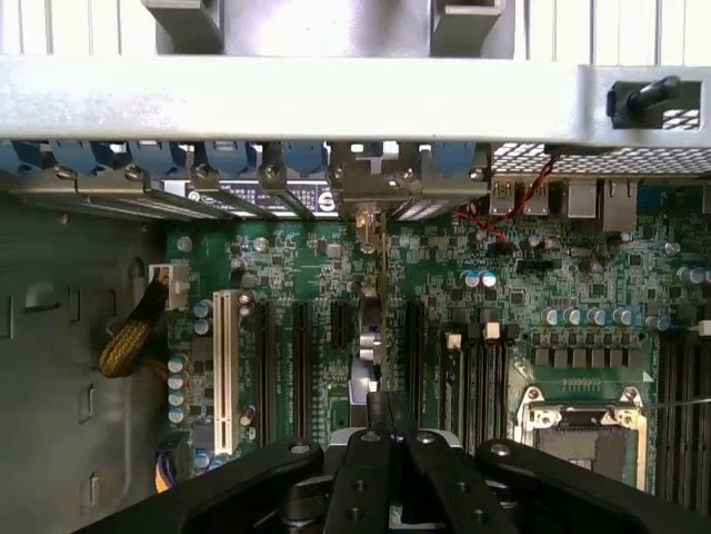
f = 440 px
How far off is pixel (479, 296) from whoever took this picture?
About 24.1 centimeters.
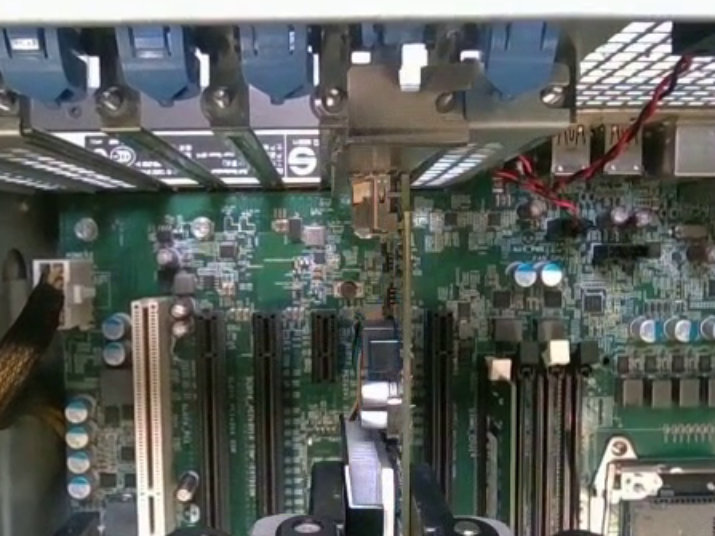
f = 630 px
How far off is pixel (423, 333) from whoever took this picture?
About 22.9 centimeters.
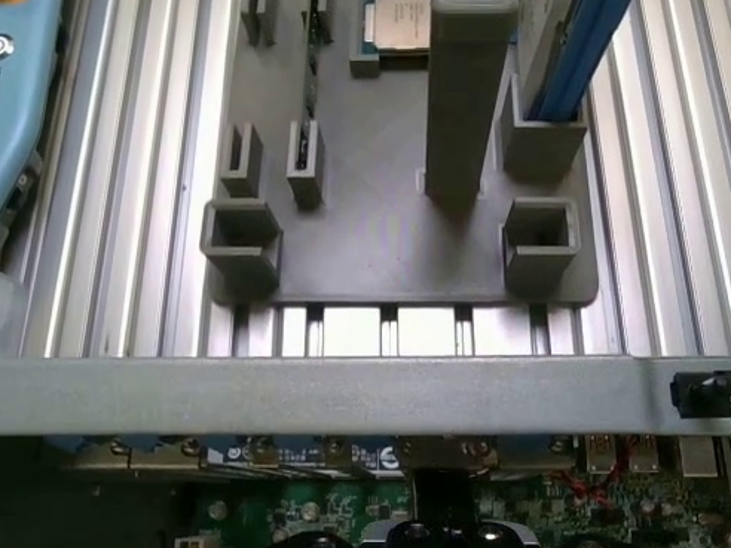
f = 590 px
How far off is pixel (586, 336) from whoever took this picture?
About 29.9 centimeters.
